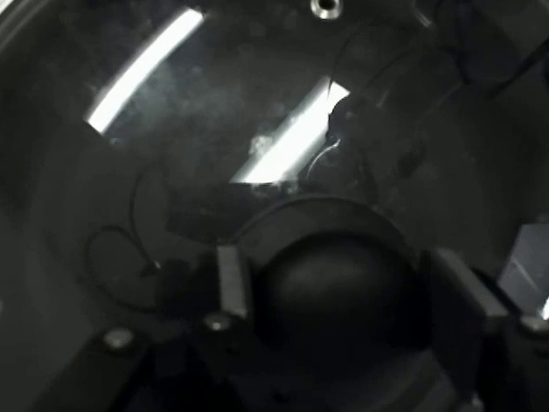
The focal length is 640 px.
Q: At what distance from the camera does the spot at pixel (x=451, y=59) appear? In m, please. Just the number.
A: 0.216
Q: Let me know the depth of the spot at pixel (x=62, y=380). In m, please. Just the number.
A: 0.105
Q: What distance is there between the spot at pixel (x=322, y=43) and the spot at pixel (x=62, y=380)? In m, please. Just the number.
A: 0.144
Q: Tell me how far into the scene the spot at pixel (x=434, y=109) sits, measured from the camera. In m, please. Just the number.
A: 0.218
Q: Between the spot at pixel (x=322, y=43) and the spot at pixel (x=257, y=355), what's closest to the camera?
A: spot at pixel (x=257, y=355)
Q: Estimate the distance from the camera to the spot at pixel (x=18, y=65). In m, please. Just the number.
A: 0.201
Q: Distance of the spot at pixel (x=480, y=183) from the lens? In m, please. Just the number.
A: 0.221
